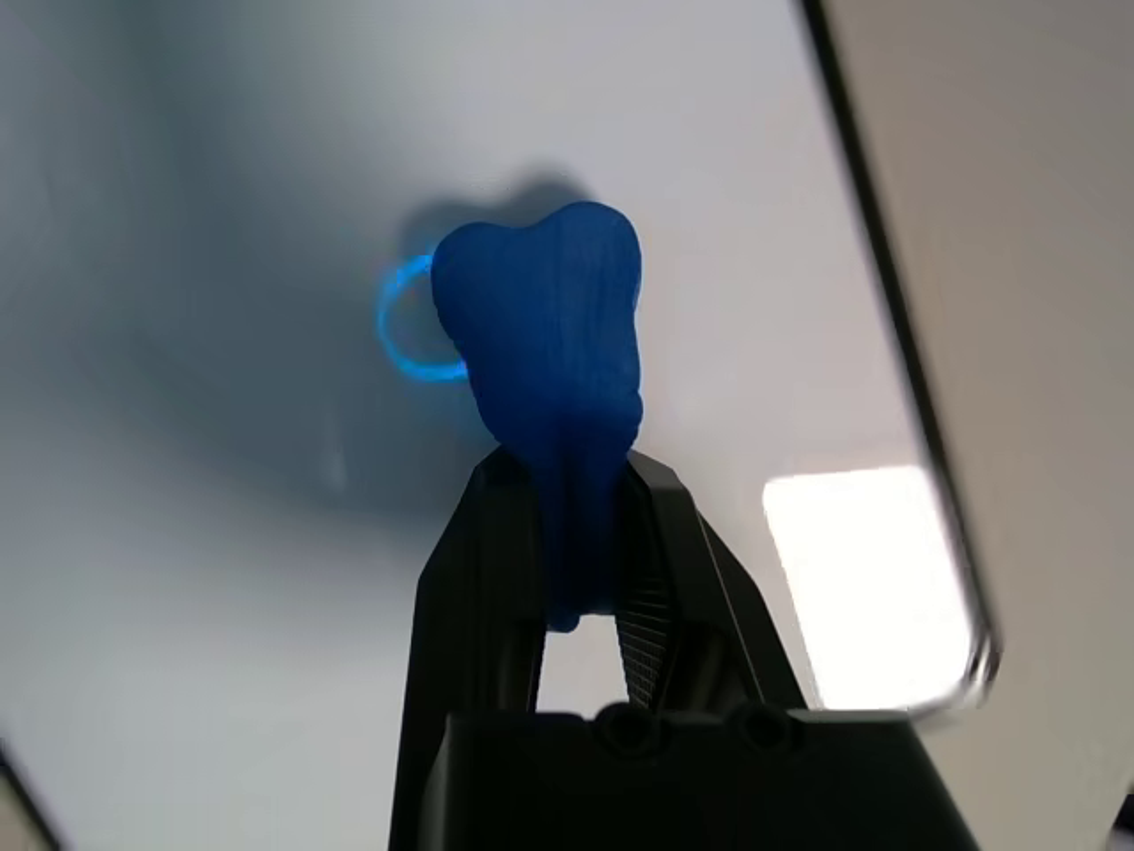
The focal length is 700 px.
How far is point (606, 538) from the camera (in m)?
0.124
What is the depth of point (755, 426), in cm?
18.0
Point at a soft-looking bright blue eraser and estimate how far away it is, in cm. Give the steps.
Position in the image: (537, 300)
Edges: (527, 227), (604, 611)
Size in pixels = √((604 - 527)² + (611 - 227)²) = 392 px
True size ≈ 7.1 cm
Distance from the camera = focal length · true size / size in pixels = 700 · 7.1 / 392 = 12.7 cm
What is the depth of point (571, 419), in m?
0.125
